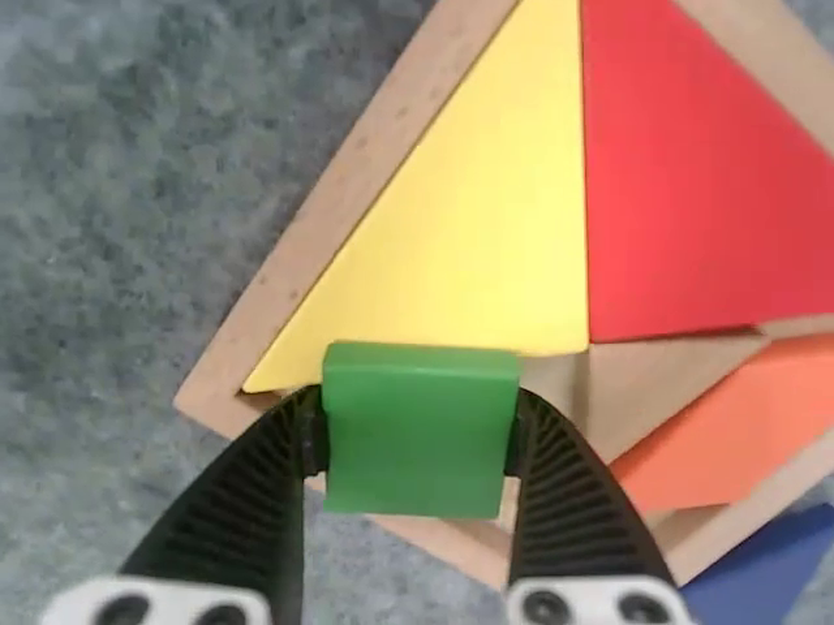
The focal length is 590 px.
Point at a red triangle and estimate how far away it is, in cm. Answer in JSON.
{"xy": [679, 169], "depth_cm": 9.9}
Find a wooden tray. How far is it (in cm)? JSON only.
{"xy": [289, 289], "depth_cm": 10.8}
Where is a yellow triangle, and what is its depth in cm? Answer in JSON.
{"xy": [455, 235], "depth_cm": 10.3}
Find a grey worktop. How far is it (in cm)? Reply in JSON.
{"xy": [104, 156], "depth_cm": 10.6}
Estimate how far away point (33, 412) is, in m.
0.128
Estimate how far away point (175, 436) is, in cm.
13.1
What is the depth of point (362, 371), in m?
0.106
